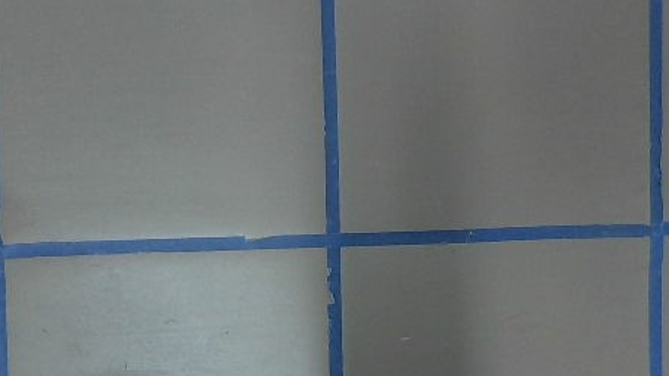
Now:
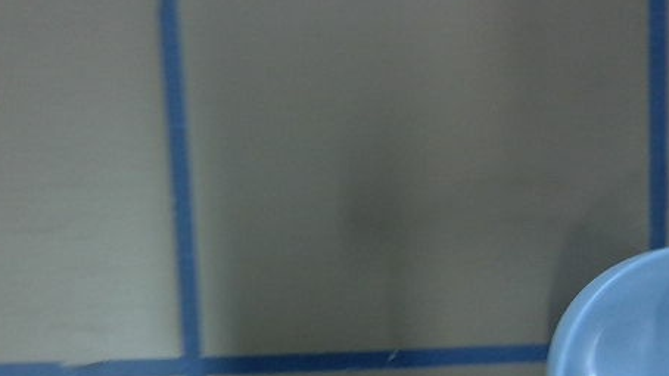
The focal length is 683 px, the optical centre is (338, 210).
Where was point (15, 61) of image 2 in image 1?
[217, 27]
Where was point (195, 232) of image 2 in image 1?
[337, 145]
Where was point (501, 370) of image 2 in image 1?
[548, 246]
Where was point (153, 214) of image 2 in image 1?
[309, 133]
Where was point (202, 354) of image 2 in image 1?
[340, 231]
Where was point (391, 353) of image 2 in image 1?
[470, 231]
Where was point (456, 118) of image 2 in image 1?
[517, 68]
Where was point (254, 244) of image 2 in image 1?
[377, 154]
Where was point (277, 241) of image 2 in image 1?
[393, 152]
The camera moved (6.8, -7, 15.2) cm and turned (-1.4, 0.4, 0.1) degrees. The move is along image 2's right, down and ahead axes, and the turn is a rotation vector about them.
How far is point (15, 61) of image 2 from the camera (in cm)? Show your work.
Same point in image 1: (217, 27)
Lens distortion: small
Without the rotation = (217, 27) rotated by (1.4, -0.4, -0.1) degrees = (211, 9)
Disparity in x = 211 − 15 = 196 px
Pixels from centre = 211 − 338 = -127 px
Depth = (focal length × move right − pixels from centre × move ahead) / disparity = (683 × 6.8 − (-127) × 15.2) / 196 = (4644.4 − (-1930.4)) / 196 = 6574.8 / 196 = 33.5 cm
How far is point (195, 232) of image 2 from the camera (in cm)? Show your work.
Same point in image 1: (337, 145)
Lens distortion: small
Without the rotation = (337, 145) rotated by (1.4, -0.4, -0.1) degrees = (332, 128)
Disparity in x = 332 − 195 = 137 px
Pixels from centre = 332 − 338 = -6 px
Depth = (focal length × move right − pixels from centre × move ahead) / disparity = (683 × 6.8 − (-6) × 15.2) / 137 = (4644.4 − (-91.2)) / 137 = 4735.6 / 137 = 34.6 cm
